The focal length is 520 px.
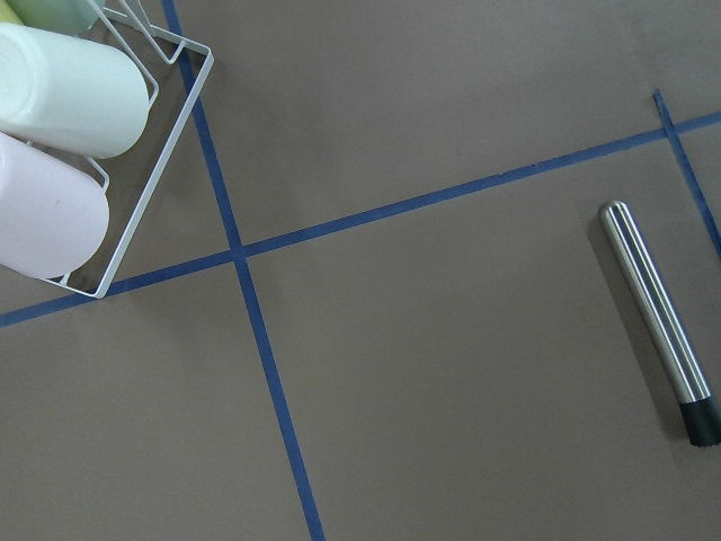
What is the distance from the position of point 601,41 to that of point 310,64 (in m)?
0.271

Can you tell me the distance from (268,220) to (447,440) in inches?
9.07

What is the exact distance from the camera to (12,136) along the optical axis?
0.290 meters

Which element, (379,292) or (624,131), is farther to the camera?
(624,131)

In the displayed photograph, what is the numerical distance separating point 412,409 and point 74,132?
12.07 inches

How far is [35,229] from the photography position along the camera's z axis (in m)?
0.289

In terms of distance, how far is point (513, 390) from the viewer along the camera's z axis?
42.8 cm

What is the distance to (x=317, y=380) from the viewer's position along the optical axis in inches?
16.48

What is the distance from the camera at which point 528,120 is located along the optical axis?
0.468m

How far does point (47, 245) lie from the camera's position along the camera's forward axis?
0.303 m

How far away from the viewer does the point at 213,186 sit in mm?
437

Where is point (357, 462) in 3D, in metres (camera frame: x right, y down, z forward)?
(-0.003, 0.148, 0.411)

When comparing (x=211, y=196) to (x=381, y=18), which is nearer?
(x=211, y=196)

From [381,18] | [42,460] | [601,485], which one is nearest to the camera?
[42,460]

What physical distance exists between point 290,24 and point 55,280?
0.961ft

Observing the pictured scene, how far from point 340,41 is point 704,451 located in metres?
0.467

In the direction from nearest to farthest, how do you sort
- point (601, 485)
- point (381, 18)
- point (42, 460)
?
1. point (42, 460)
2. point (601, 485)
3. point (381, 18)

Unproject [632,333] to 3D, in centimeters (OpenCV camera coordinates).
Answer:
(23.0, 5.0, 44.3)

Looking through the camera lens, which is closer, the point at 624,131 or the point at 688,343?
the point at 688,343

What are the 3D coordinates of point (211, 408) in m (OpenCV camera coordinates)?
(-0.117, 0.105, 0.409)

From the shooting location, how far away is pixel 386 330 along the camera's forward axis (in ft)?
1.407

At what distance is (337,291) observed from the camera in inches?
16.97

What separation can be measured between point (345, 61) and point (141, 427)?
1.144 feet
